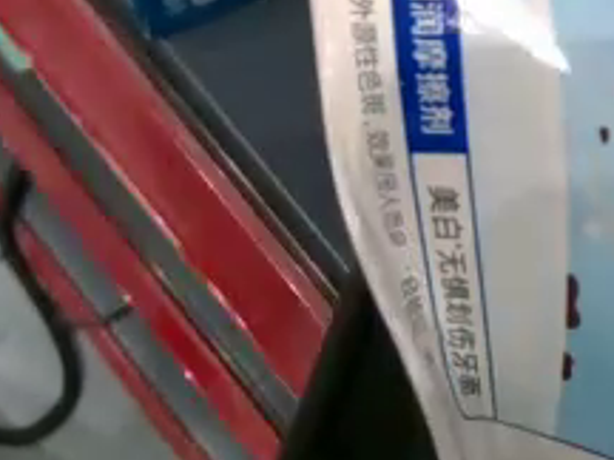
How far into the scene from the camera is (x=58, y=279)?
1130 millimetres

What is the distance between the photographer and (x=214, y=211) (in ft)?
0.94

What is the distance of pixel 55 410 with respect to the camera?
45.83 inches

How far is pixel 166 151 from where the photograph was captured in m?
0.29

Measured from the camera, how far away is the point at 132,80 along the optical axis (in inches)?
11.33

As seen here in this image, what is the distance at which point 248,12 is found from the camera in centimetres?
29.3
